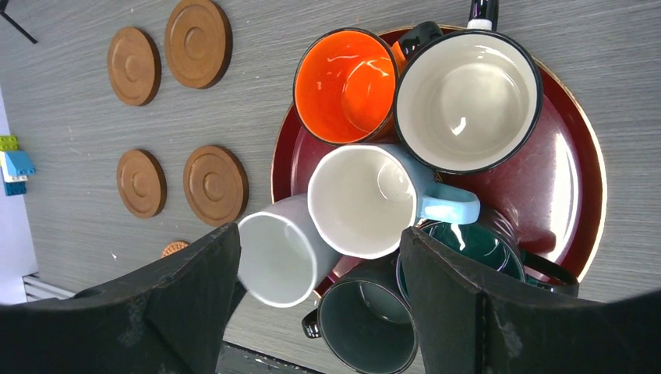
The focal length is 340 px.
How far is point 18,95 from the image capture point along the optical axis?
0.68 metres

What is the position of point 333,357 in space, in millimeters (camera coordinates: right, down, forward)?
(9, 207, 418)

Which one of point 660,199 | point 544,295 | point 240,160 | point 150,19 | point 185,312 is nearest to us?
point 544,295

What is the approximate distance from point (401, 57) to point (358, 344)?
0.25 m

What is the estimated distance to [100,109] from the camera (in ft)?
1.81

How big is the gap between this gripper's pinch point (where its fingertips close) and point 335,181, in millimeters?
114

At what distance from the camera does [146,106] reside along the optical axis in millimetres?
500

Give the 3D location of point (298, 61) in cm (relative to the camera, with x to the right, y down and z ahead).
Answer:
(-3.1, -14.3, 36.9)

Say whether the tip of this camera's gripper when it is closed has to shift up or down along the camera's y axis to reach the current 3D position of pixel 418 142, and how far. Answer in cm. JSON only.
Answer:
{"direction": "up", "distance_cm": 5.2}

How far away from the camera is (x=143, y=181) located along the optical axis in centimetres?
52.2

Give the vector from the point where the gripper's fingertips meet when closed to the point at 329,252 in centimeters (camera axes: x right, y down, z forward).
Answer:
(0.5, 3.4, 13.6)

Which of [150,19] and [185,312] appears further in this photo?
[150,19]

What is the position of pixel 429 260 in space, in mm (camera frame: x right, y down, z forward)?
(33, 22, 109)

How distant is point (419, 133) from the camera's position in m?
0.24

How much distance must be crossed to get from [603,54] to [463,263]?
25.8cm

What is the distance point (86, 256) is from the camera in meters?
0.66

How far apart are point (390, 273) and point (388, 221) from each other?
0.161 feet

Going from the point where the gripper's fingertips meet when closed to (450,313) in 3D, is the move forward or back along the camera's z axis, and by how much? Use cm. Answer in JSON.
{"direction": "back", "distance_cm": 5.9}

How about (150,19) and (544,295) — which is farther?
(150,19)

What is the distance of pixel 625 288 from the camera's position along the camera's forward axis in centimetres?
26.8

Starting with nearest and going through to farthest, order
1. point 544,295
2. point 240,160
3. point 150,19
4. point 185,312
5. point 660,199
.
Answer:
point 544,295 → point 185,312 → point 660,199 → point 240,160 → point 150,19

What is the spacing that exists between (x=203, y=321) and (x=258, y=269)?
21.4 centimetres

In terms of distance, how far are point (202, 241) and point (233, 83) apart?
0.34m

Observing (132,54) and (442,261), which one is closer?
(442,261)

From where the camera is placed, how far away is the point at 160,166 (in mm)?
507

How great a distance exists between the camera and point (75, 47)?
1.827 feet

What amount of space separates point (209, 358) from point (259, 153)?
32.4 centimetres
